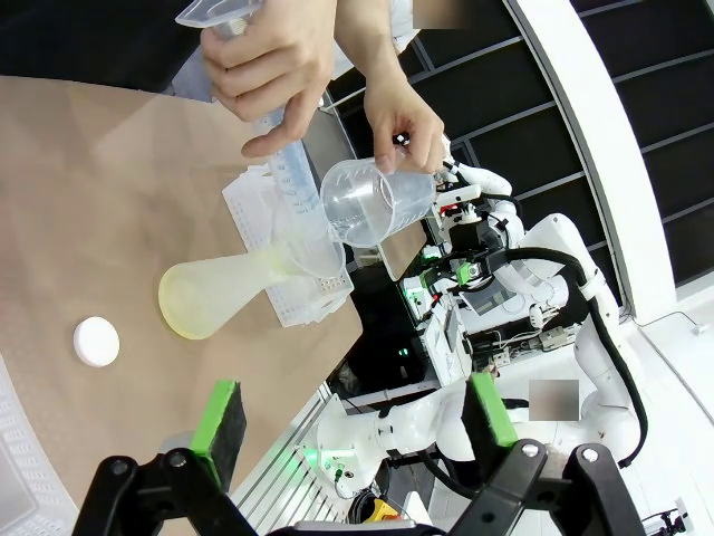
front-most of point [438, 42], point [56, 379] ... point [56, 379]
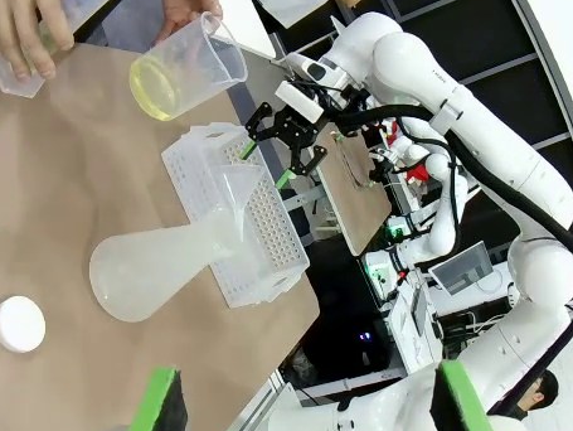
front-most of point [66, 242], point [404, 311] ... point [66, 242]
